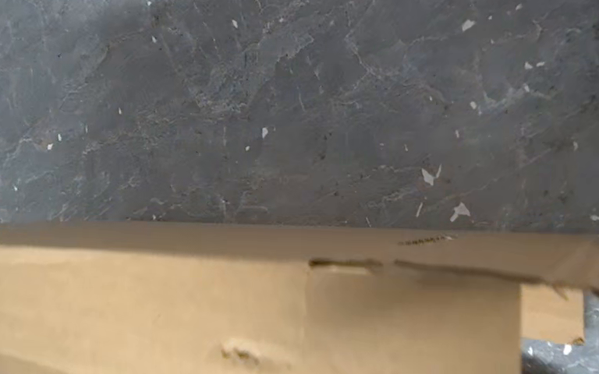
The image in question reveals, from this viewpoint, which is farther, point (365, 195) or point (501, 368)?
point (365, 195)

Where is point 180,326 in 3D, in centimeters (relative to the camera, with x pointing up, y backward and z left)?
(-3.5, -14.5, 3.0)

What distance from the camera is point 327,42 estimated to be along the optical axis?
309 mm

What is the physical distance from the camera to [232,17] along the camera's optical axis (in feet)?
1.140

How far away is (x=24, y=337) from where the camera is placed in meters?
0.185

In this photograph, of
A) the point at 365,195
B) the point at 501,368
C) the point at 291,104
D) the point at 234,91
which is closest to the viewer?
the point at 501,368

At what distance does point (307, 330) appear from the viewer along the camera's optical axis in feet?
0.394

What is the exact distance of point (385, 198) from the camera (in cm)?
29.0

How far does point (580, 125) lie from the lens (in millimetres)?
232

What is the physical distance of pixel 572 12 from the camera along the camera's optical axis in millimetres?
233

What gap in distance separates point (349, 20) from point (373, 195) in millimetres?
94

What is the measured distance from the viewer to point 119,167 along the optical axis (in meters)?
0.411

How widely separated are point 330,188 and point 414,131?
61 millimetres

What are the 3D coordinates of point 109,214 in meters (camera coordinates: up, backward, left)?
(-0.020, -0.419, 0.139)

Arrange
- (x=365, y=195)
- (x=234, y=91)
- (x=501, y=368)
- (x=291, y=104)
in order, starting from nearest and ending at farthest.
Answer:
(x=501, y=368) → (x=365, y=195) → (x=291, y=104) → (x=234, y=91)

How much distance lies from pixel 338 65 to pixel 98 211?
0.227 metres

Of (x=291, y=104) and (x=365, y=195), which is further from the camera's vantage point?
(x=291, y=104)

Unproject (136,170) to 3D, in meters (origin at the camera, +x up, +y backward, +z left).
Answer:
(0.011, -0.401, 0.114)

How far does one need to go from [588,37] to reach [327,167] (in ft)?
0.502

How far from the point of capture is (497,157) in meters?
0.254

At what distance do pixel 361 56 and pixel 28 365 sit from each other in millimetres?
207

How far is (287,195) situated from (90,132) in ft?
0.608

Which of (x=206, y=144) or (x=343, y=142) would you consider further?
(x=206, y=144)
